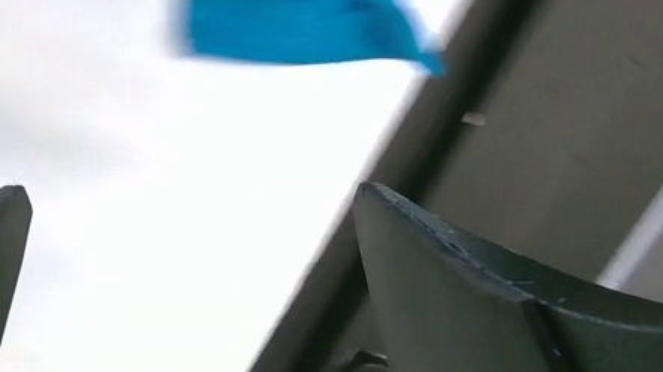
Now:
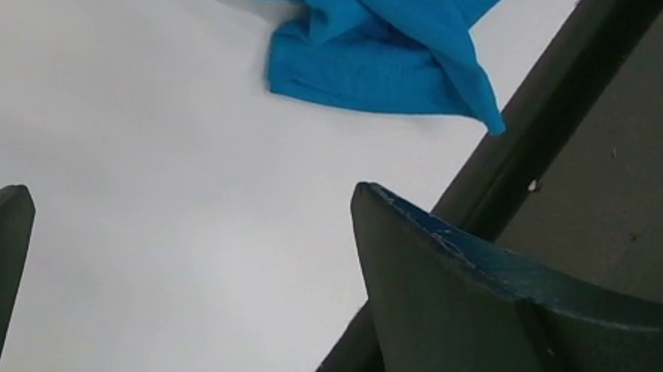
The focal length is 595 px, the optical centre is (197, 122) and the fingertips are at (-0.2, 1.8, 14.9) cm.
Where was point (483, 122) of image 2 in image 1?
[420, 64]
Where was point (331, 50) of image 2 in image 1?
[250, 3]
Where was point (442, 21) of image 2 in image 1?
out of view
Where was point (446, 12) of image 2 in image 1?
out of view
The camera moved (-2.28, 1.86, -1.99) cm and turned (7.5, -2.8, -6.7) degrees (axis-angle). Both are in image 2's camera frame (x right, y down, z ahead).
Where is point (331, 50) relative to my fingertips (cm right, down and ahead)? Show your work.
In image 1: (250, 3)
Lens distortion: small
With the camera's turn undone = (250, 3) rotated by (-7.5, 2.8, 6.7) degrees = (287, 90)
Shift in x = 287 - 331 = -44 px
Pixels from centre = 287 - 197 = 90 px
Depth = (focal length · move right - pixels from centre · move ahead) / shift = (595 · (-2.28) - 90 · (-1.99)) / (-44) = (-1356.6 - (-179.1)) / (-44) = -1177.5 / (-44) = 26.8 cm
Right of the camera = (x - centre x) · depth / focal length = (331 - 197) · 26.8 / 595 = 6.0 cm
Down from the camera = (y - centre y) · depth / focal length = (50 - 122) · 26.8 / 595 = -3.2 cm
Offset = (right, down, depth) - fingertips = (6.0, -3.2, 26.8) - (-0.2, 1.8, 14.9) = (6.2, -5.0, 11.9) cm
Between the fingers? no
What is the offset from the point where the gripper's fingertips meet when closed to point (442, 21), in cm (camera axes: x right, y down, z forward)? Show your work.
In image 1: out of view, so can't triangulate
Estimated depth ≈ 25.2 cm
Right of the camera = (x - centre x) · depth / focal length = (442 - 197) · 25.2 / 595 = 10.4 cm
Down from the camera = (y - centre y) · depth / focal length = (21 - 122) · 25.2 / 595 = -4.3 cm
Offset = (right, down, depth) - fingertips = (10.4, -4.3, 25.2) - (-0.2, 1.8, 14.9) = (10.6, -6.1, 10.3) cm
Between the fingers? no
